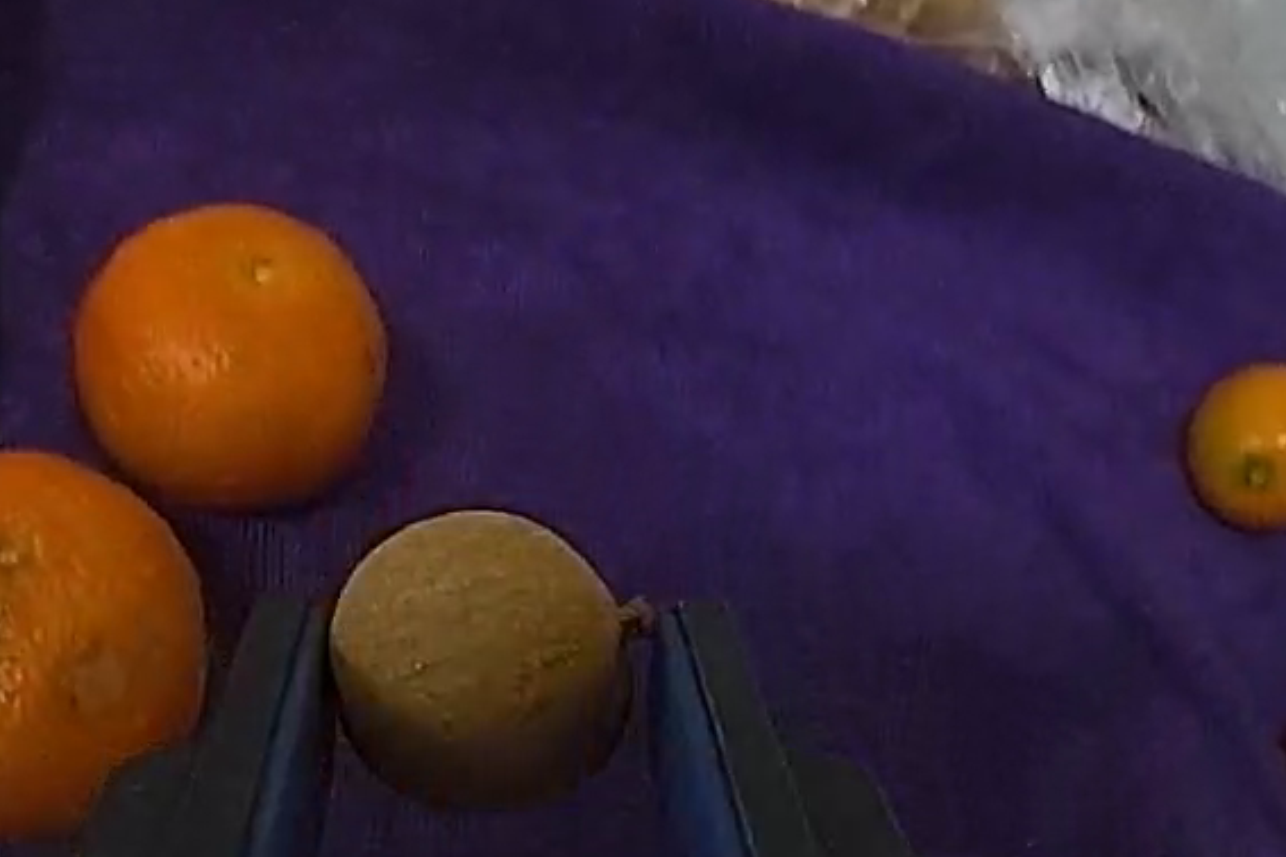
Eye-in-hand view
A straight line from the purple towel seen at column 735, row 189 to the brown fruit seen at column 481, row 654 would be 17 cm long.
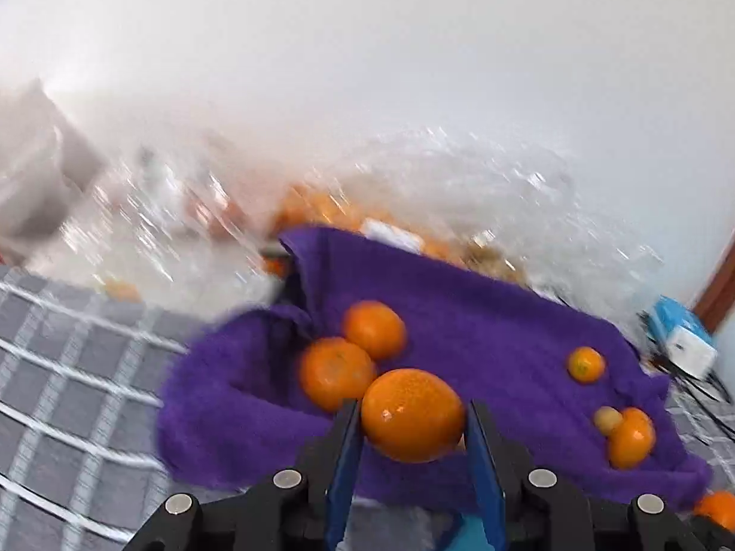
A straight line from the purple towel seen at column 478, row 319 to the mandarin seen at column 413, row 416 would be 24 cm long.
